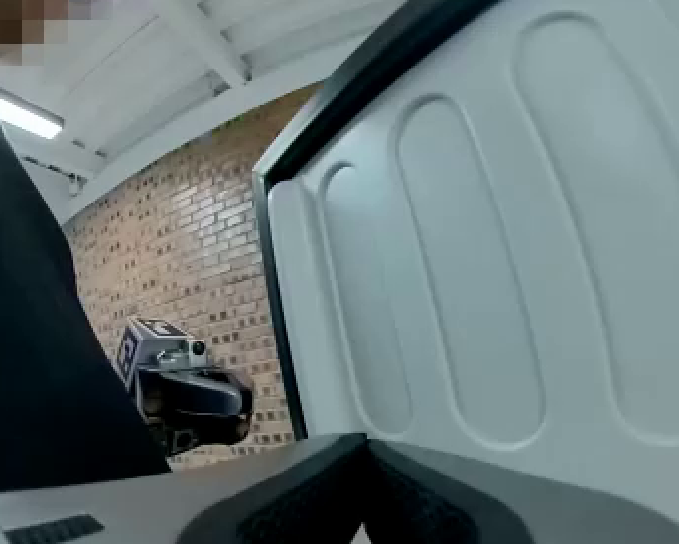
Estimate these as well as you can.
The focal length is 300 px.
Point column 225, row 167 appears at a camera distance of 170 centimetres.
Looking through the camera, point column 334, row 419 is about 15 centimetres away.
Depth-wise, of point column 141, row 122 and point column 332, row 70, the nearer is point column 332, row 70.
Point column 191, row 324 lies at roughly 167 centimetres from the camera.
In this image, the depth of point column 225, row 108 is roughly 175 centimetres.
Point column 183, row 187 appears at a camera distance of 177 centimetres.
